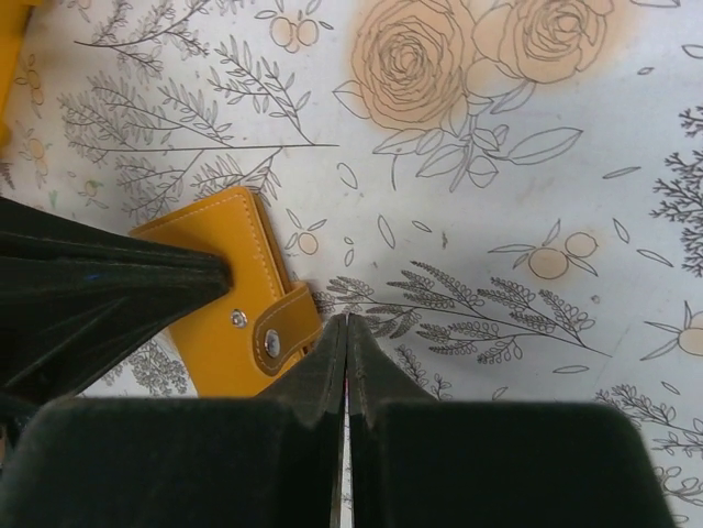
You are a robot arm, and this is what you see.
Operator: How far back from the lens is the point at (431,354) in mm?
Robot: 167 millimetres
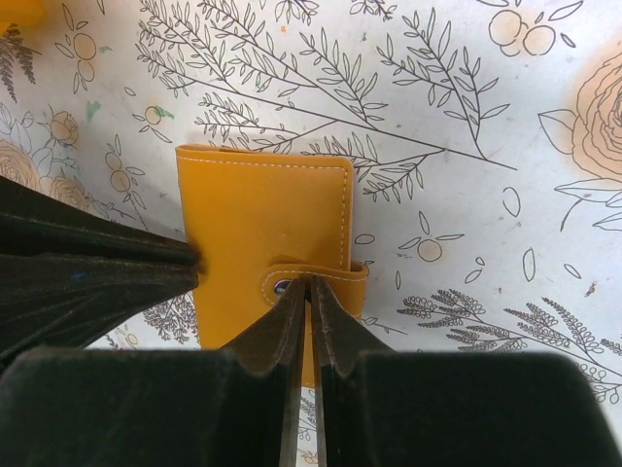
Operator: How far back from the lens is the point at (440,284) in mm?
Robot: 151 millimetres
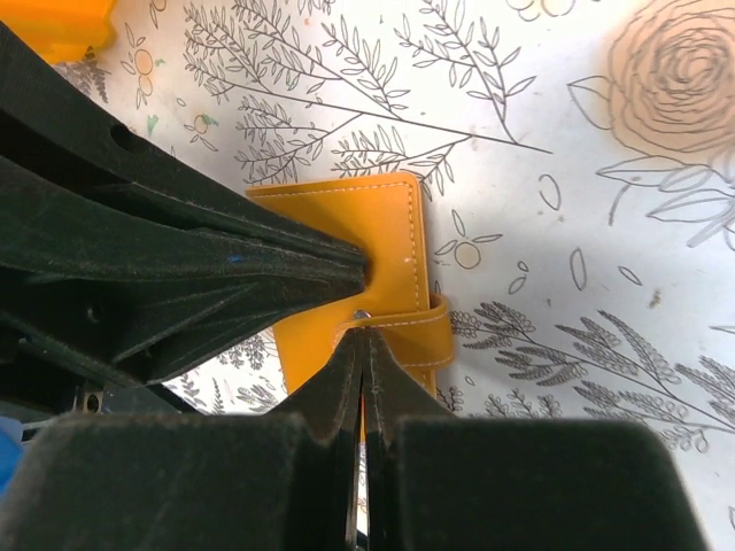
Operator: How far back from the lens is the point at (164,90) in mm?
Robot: 204 millimetres
